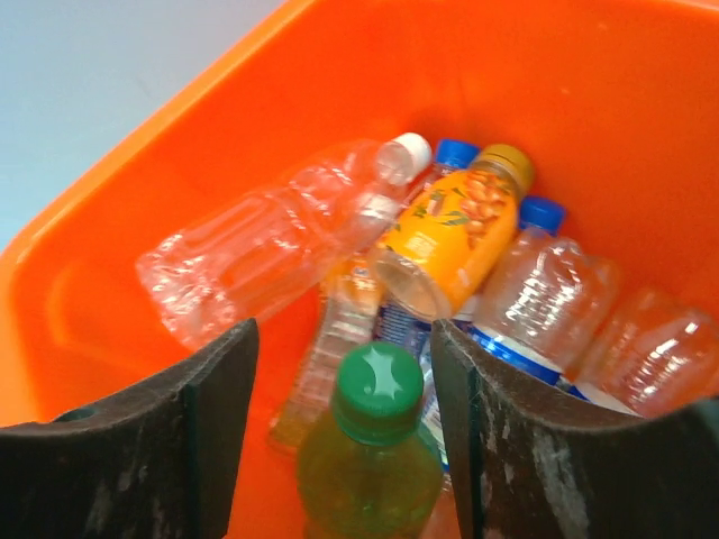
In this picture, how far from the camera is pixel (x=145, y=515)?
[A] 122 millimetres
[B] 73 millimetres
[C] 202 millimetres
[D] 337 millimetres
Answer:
[B]
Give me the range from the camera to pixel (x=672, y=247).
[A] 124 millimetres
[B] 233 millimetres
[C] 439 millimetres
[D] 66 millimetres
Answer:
[B]
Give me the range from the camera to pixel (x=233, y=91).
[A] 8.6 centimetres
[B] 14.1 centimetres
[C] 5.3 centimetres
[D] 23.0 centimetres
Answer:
[D]
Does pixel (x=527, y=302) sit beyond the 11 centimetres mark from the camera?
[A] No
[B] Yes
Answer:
[B]
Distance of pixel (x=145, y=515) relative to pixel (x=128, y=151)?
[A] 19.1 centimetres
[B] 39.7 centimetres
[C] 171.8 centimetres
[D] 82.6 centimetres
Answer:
[A]
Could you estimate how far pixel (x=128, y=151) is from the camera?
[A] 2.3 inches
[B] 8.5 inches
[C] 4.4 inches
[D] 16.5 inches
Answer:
[B]
